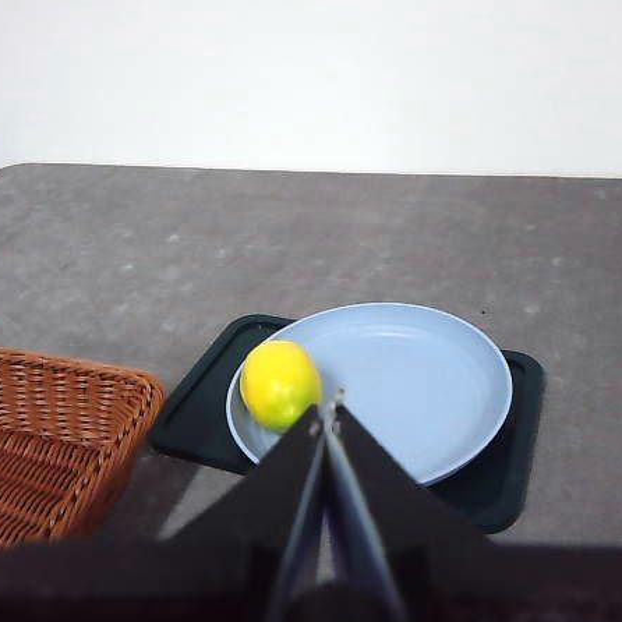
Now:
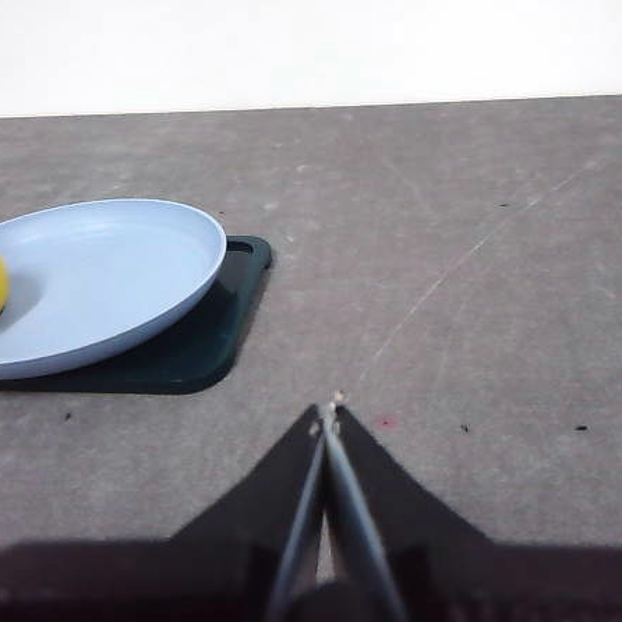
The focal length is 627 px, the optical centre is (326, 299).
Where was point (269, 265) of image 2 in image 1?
[541, 389]
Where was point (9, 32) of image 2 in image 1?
[282, 99]
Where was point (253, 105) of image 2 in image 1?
[498, 171]
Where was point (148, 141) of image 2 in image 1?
[400, 211]
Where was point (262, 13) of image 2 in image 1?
[522, 88]
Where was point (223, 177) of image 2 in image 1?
[479, 266]
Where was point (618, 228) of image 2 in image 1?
out of view
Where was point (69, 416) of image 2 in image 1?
hidden
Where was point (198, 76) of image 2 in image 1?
[448, 143]
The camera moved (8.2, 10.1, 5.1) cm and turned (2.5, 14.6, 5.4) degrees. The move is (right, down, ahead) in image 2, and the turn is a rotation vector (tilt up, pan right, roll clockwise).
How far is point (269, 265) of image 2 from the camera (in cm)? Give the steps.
Same point in image 1: (541, 389)
Lens distortion: small
With the camera's turn undone = (541, 389) rotated by (-2.5, -14.6, -5.4) degrees = (383, 399)
Parallax in y = 399 − 265 = 134 px
Pixels from centre = 399 − 299 = 100 px
Depth = (focal length × move down − pixels from centre × move ahead) ÷ parallax = (627 × 10.1 − 100 × 5.1) ÷ 134 = (6332.7 − 510) ÷ 134 = 5822.7 ÷ 134 = 43.5 cm
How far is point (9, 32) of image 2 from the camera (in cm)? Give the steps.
Same point in image 1: (282, 99)
Lens distortion: small
With the camera's turn undone = (282, 99) rotated by (-2.5, -14.6, -5.4) degrees = (98, 132)
Parallax in y = 132 − 32 = 100 px
Pixels from centre = 132 − 299 = -167 px
Depth = (focal length × move down − pixels from centre × move ahead) ÷ parallax = (627 × 10.1 − (-167) × 5.1) ÷ 100 = (6332.7 − (-851.7)) ÷ 100 = 7184.4 ÷ 100 = 71.8 cm
